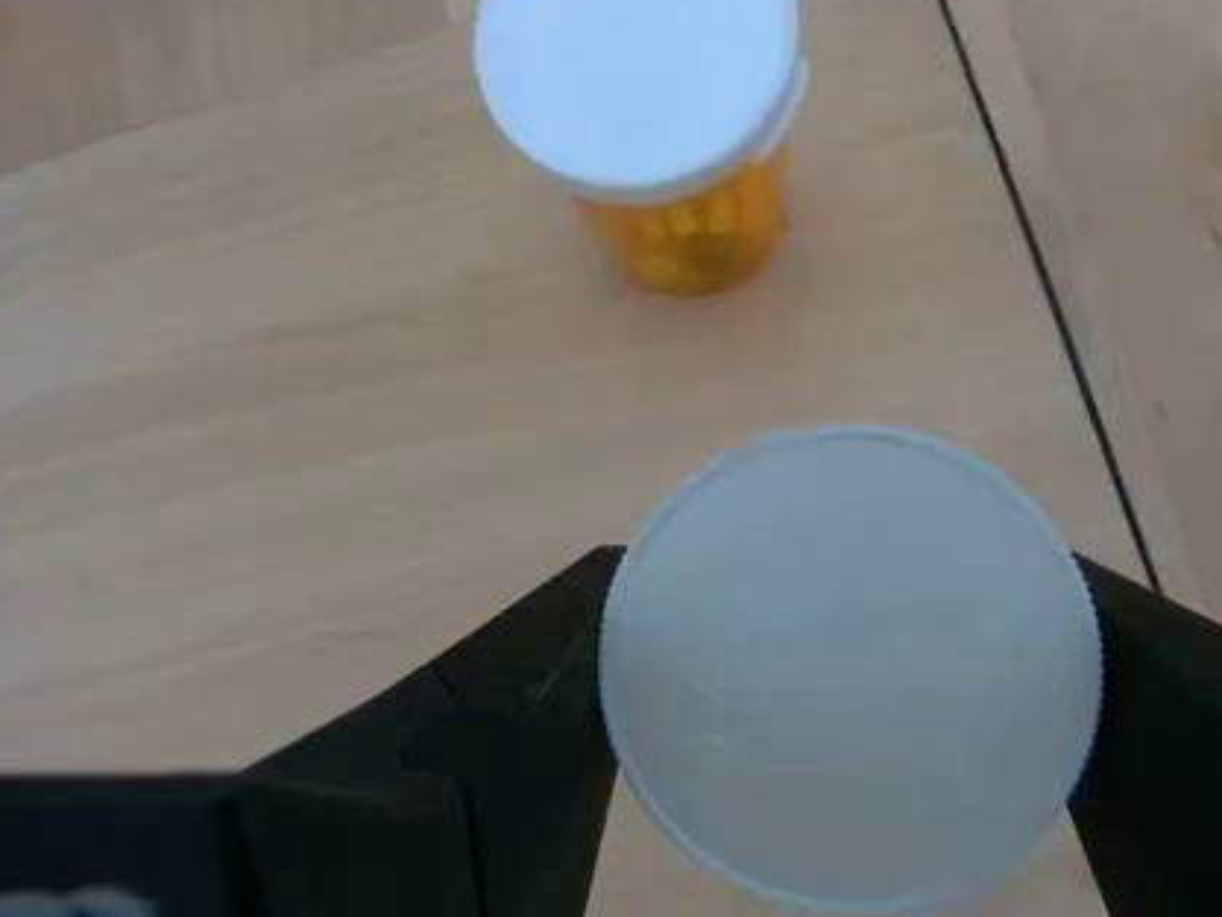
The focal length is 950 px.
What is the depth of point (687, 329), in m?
0.191
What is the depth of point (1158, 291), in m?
0.230
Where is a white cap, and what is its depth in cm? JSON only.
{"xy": [643, 77], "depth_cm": 12.8}
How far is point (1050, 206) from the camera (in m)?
0.234
